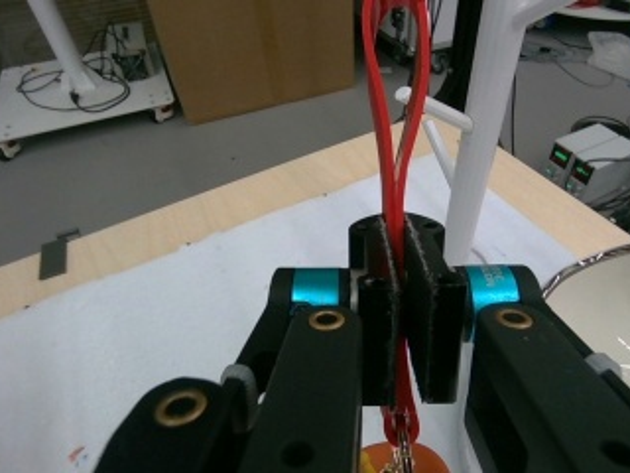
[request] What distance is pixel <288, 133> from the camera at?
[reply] Approx. 66.0 in.
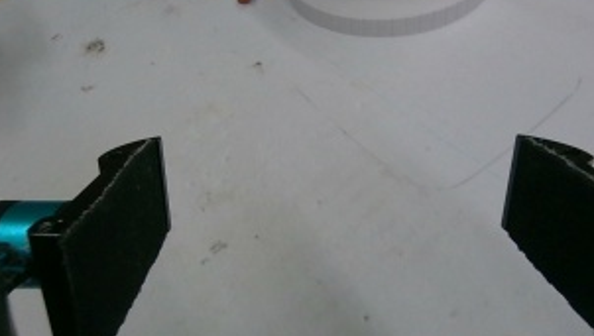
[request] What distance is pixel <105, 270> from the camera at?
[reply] Approx. 2.9 in.
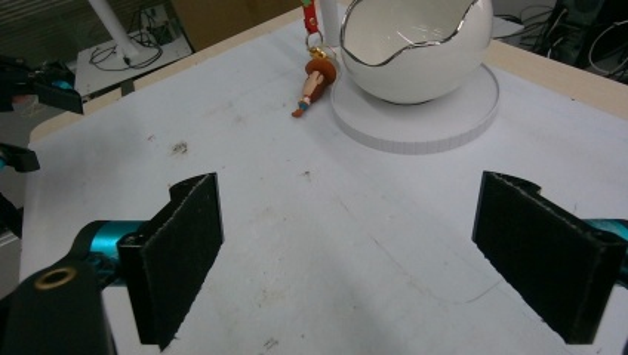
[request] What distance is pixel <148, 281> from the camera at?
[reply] Approx. 2.5 in.
